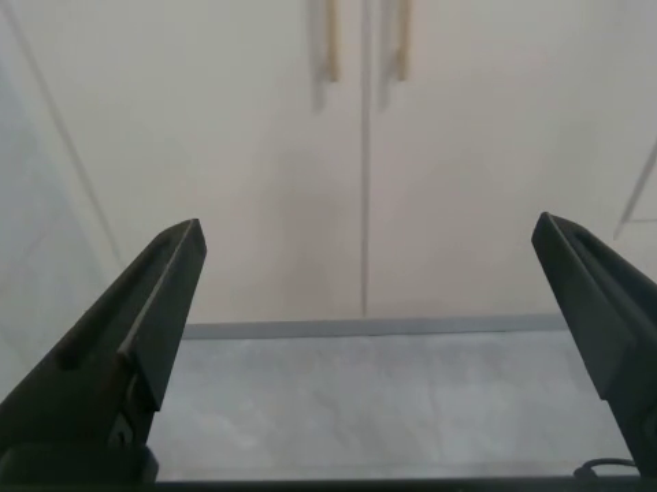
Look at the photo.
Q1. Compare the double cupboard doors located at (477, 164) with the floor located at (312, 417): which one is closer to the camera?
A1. Should be the double cupboard doors.

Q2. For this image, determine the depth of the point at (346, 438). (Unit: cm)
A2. Maybe 77.5 cm.

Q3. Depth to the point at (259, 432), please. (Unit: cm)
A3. It's 78.9 cm away.

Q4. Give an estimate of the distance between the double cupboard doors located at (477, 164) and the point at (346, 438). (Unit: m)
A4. Around 0.514 m, point to point.

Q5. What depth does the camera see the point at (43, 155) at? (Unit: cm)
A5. I'd estimate 61.6 cm.

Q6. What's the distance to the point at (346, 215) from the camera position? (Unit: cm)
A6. The point at (346, 215) sits about 69.8 cm away.

